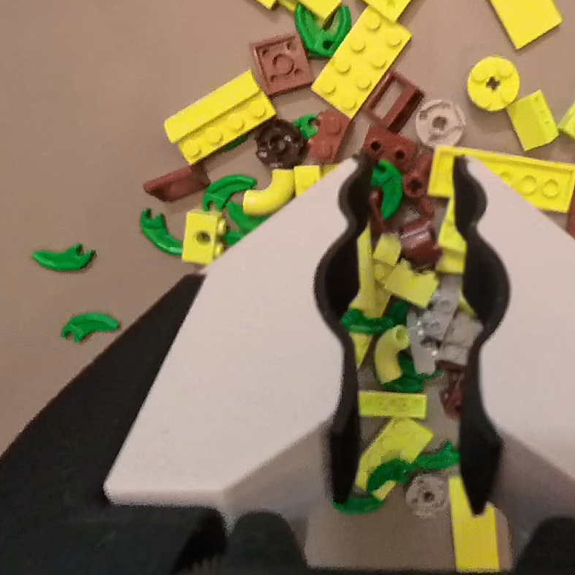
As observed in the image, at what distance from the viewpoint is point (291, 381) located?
0.080 meters

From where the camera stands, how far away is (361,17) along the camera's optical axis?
171mm

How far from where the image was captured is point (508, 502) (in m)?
0.074

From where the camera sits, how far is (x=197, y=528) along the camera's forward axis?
6.7 cm

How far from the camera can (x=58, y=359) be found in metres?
0.231

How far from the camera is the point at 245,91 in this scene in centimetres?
18.1

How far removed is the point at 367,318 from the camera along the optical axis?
19.9cm

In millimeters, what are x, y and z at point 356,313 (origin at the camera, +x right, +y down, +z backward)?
(25, 8, -201)

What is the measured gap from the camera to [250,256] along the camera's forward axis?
10.2cm

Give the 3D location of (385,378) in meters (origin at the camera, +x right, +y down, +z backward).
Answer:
(0.036, 0.030, -0.203)

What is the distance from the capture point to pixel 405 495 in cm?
22.3

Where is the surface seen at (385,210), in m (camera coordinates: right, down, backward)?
(0.033, -0.026, -0.186)
